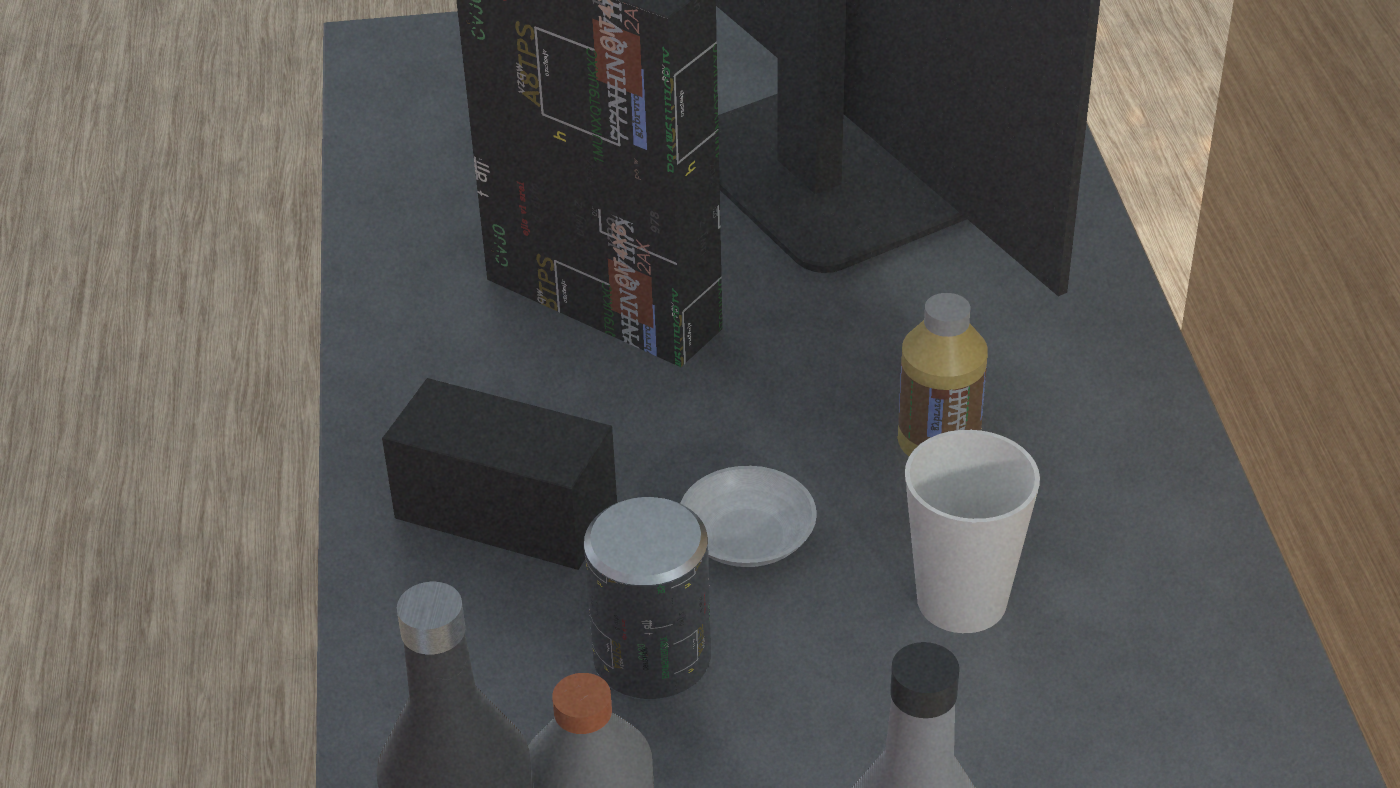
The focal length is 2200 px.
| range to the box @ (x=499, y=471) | 1.41 m |
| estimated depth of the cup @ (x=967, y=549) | 1.33 m |
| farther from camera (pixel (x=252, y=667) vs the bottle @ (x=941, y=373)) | pixel (x=252, y=667) |
